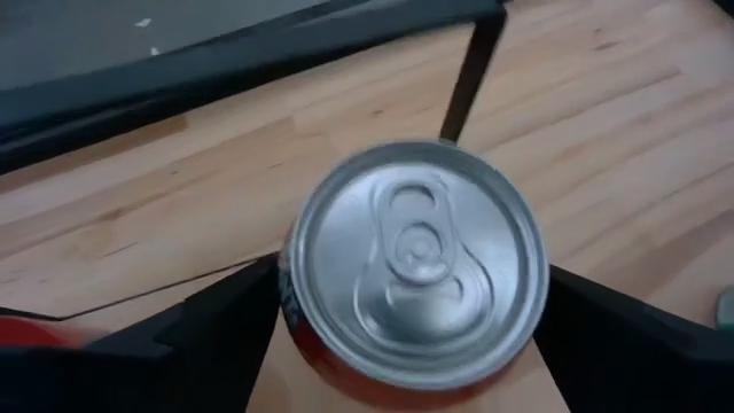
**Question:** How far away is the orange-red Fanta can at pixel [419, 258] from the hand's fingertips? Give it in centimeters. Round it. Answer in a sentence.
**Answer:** The orange-red Fanta can at pixel [419, 258] is located 3 centimeters from the end effector's fingertips.

